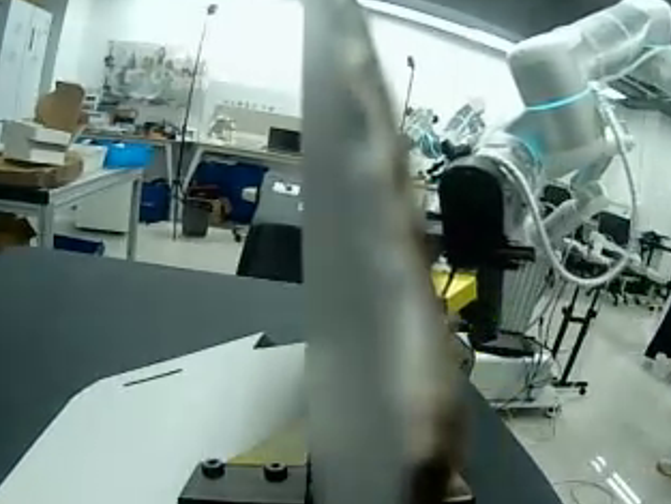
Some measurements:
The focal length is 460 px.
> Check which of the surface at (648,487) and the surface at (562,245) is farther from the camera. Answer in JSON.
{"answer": "surface at (562,245)"}
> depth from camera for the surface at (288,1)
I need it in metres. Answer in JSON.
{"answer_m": 4.37}
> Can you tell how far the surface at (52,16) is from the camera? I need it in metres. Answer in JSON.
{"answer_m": 3.30}
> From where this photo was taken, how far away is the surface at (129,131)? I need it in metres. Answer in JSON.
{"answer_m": 4.13}
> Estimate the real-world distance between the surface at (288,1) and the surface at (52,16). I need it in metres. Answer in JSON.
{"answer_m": 2.50}
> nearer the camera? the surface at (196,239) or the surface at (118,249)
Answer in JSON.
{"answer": "surface at (118,249)"}
